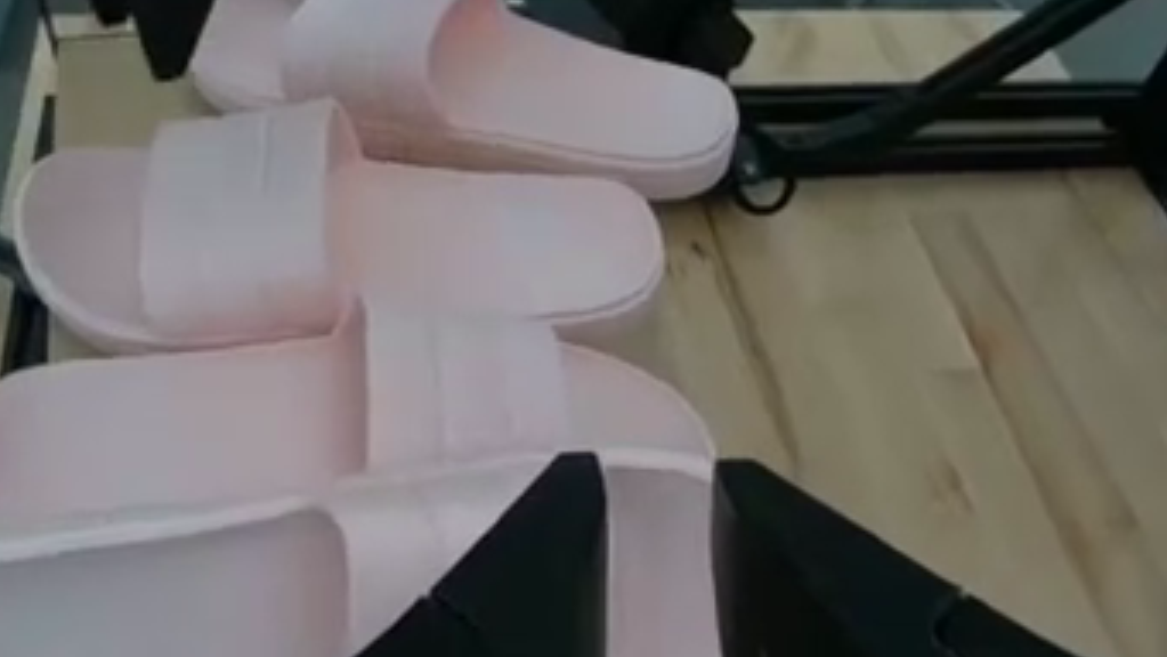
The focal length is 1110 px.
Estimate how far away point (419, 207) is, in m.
0.451
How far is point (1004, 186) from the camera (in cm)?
77.1
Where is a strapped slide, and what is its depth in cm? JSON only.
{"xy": [203, 244], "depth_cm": 40.8}
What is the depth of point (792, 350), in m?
0.654
